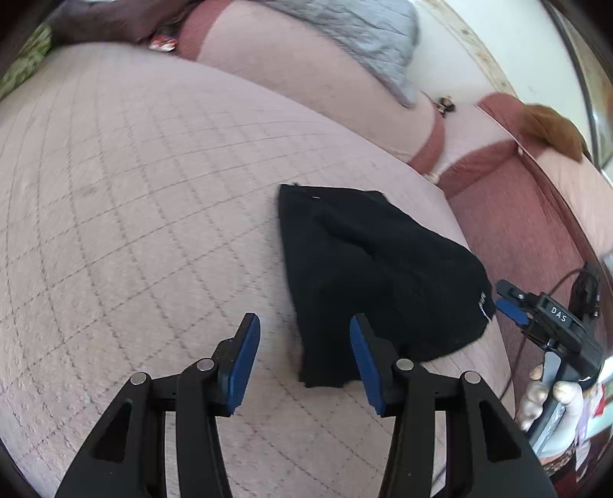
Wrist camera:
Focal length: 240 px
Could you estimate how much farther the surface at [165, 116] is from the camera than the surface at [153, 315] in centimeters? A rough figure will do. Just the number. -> 9
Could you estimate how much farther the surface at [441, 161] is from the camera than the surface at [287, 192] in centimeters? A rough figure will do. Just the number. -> 40
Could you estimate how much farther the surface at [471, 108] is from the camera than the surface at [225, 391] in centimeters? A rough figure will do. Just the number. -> 54
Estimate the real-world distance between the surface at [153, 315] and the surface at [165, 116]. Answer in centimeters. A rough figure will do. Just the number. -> 23
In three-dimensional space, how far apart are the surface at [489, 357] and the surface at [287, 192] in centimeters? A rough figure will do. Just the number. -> 45
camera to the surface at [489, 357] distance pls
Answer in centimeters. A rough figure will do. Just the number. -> 31
